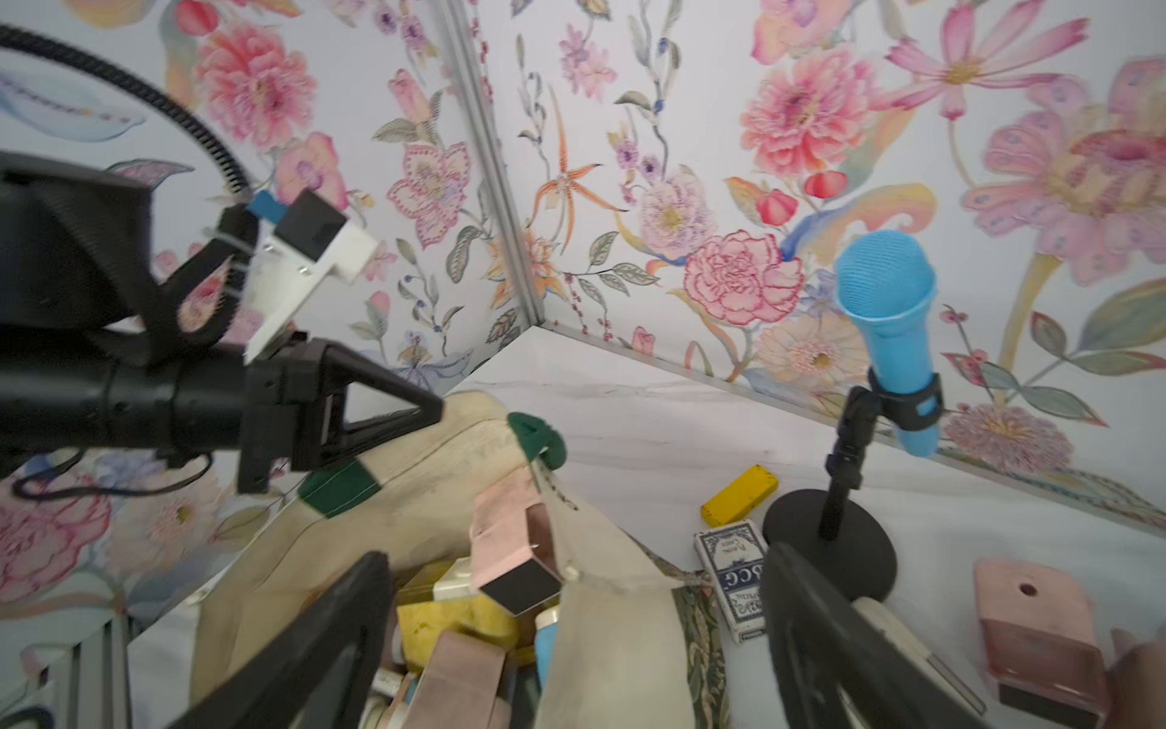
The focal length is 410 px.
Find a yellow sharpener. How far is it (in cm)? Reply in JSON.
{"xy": [750, 489], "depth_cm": 45.6}
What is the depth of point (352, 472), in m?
0.269
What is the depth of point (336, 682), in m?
0.077
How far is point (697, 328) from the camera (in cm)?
62.1
